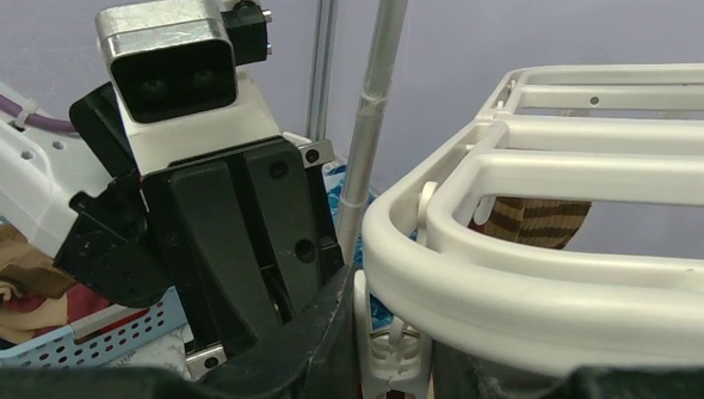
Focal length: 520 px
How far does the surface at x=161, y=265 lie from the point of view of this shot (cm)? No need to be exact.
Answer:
31 centimeters.
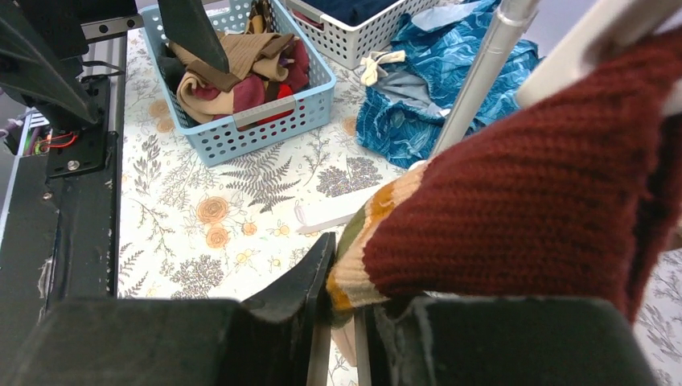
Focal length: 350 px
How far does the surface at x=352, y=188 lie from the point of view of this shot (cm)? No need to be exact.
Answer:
47 centimeters.
